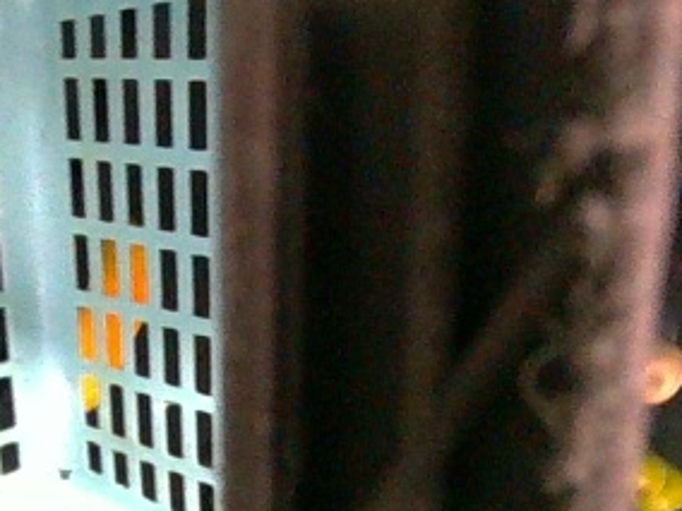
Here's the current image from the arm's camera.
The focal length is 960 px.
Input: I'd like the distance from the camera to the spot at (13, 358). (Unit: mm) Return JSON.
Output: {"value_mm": 340}
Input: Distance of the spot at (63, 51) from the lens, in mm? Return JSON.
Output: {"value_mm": 317}
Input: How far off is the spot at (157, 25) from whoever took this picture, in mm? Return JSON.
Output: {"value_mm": 289}
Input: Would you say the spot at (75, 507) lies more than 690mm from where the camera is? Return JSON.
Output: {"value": false}
